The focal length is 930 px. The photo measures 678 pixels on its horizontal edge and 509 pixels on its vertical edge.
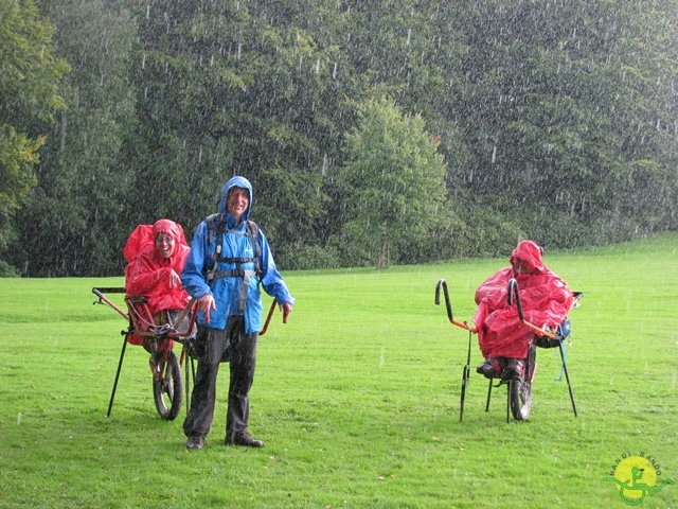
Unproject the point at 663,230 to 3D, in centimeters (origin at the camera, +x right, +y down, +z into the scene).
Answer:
(2011, -148, 5753)

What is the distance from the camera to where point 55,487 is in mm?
6371

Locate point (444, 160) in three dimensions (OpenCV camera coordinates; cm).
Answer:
(611, -543, 5384)

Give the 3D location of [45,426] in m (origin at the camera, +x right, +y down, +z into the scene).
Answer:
(-2.65, 1.55, 8.38)

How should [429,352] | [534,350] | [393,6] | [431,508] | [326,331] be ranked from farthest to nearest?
[393,6]
[326,331]
[429,352]
[534,350]
[431,508]

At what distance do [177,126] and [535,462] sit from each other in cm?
4206

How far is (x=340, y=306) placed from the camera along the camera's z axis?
22.8m

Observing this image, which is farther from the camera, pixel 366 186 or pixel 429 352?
pixel 366 186

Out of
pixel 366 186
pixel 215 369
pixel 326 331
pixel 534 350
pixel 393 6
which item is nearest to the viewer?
pixel 215 369

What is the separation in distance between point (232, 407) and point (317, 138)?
42.1 metres

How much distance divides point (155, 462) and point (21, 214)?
39214 mm

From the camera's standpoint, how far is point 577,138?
173 ft

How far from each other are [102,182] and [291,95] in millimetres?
10374

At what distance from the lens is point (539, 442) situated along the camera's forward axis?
7.88 metres

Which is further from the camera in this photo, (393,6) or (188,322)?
(393,6)

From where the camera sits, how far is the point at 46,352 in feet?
45.4

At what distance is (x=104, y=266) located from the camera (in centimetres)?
4628

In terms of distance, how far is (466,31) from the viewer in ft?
187

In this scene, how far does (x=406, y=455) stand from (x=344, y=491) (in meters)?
1.14

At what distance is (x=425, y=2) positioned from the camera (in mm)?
56531

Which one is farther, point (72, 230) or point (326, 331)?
point (72, 230)

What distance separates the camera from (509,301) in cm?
785

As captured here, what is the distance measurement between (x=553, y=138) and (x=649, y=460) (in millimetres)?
47857
